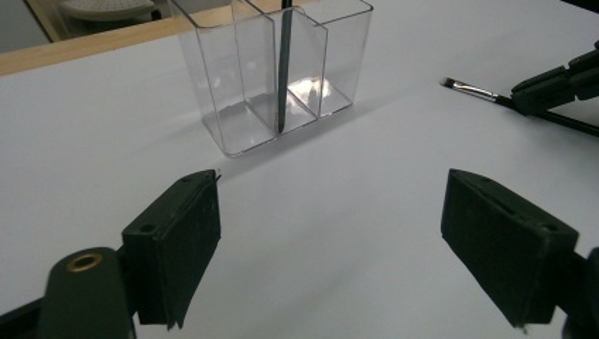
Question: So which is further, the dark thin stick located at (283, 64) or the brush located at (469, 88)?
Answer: the brush

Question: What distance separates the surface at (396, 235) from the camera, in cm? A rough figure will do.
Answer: 20 cm

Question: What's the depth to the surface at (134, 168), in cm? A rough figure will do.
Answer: 23 cm

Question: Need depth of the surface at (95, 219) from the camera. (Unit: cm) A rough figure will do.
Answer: 20 cm

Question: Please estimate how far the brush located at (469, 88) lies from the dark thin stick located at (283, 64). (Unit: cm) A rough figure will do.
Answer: 20 cm

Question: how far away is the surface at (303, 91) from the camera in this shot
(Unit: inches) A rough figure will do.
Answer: 9 in

